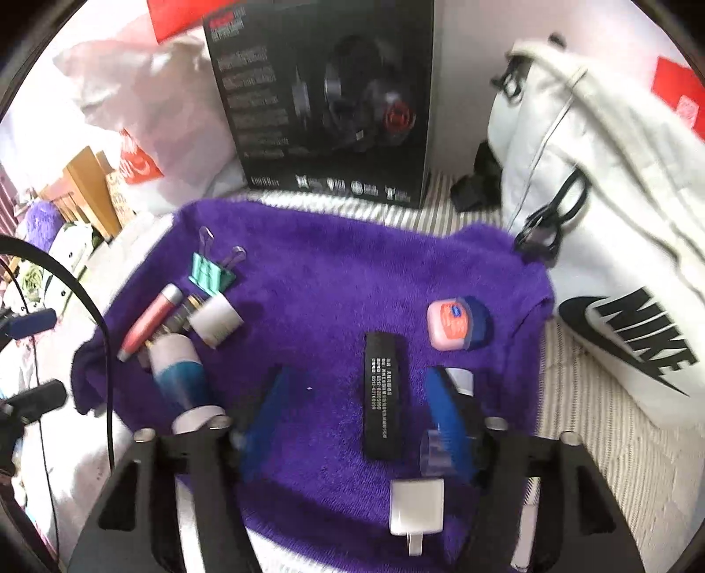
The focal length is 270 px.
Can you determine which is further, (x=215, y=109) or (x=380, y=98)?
(x=215, y=109)

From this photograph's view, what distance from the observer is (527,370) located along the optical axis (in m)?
0.133

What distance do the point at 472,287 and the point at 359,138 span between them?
0.526 feet

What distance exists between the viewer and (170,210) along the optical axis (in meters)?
0.288

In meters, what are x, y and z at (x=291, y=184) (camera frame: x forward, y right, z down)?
(0.280, -0.075, -0.132)

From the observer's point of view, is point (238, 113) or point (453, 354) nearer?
point (453, 354)

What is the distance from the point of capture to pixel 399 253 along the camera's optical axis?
0.642ft

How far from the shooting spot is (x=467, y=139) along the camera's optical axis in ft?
0.830

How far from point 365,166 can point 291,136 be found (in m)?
0.080

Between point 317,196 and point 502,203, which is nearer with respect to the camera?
point 502,203

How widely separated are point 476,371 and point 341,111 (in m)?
0.231

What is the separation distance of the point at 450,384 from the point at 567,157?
0.141m

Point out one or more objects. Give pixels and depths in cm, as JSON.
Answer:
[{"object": "white charger", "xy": [417, 507], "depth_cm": 9.9}, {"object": "towel", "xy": [331, 287], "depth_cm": 20.5}, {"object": "black bar", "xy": [382, 399], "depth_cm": 14.6}]

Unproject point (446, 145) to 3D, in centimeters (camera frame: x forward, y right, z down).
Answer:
(27.1, 10.4, -18.3)

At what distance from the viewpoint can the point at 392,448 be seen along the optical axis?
0.131 meters

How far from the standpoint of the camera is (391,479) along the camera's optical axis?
129 mm

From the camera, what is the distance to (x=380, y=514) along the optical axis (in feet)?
0.384

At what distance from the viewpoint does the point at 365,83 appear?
0.540 feet
